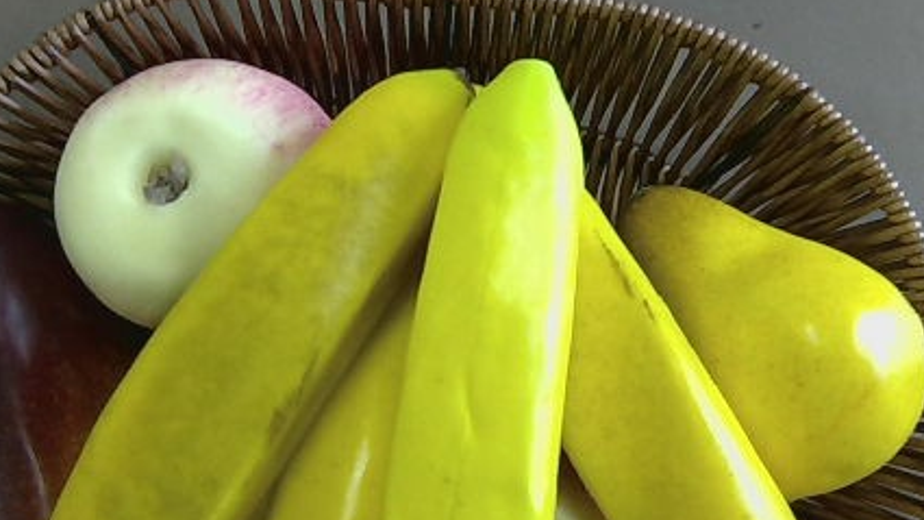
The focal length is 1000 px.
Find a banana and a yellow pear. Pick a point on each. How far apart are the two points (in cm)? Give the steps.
Banana: at (218, 399), depth ≈ 22.6 cm
Yellow pear: at (807, 340), depth ≈ 24.4 cm
Offset across the image ≈ 13.9 cm
Depth offset = 24.4 - 22.6 = 1.8 cm
Distance = √(offset across the image² + depth offset²) = √(13.9² + 1.8²) = 14.0 cm
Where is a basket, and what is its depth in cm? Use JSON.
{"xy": [677, 101], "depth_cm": 30.6}
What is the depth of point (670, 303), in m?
0.264
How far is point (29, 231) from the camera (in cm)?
28.5
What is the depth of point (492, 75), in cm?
31.2
